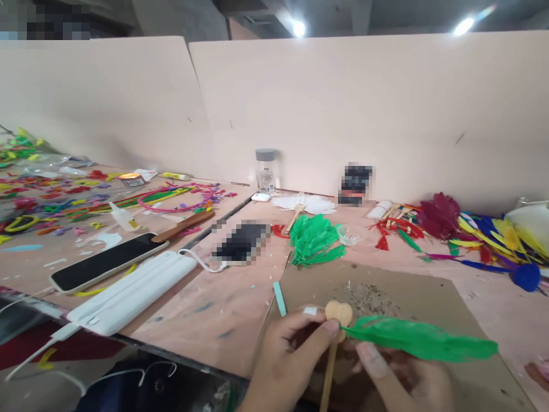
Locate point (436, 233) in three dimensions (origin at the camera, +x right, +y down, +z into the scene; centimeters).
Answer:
(42.5, 9.6, 41.8)

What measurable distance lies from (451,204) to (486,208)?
13.1 centimetres

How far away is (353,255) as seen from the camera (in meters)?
0.38

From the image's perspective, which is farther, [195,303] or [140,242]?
[140,242]

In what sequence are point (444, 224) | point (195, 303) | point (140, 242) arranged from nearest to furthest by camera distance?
point (195, 303) < point (444, 224) < point (140, 242)

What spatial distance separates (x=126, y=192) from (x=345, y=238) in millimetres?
768

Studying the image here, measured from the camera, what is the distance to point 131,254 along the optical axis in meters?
0.57

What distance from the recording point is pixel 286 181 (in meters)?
0.66

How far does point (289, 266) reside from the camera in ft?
1.19

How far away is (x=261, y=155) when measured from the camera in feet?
1.84

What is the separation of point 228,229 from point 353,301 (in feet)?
1.14

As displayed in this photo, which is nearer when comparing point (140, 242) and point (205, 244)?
point (205, 244)

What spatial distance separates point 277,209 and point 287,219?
73 millimetres

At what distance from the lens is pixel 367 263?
353mm

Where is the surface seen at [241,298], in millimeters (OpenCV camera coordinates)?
(-53, 201, 308)

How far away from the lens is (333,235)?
17.10 inches

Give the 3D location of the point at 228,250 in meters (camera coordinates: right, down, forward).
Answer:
(-0.099, 0.129, 0.420)

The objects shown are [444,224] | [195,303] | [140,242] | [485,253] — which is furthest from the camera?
[140,242]

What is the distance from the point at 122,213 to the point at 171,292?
0.947ft

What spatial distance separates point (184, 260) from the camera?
369mm

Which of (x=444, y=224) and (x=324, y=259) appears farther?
(x=444, y=224)

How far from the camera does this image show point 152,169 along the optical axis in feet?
2.96

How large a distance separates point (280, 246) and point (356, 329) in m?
0.26
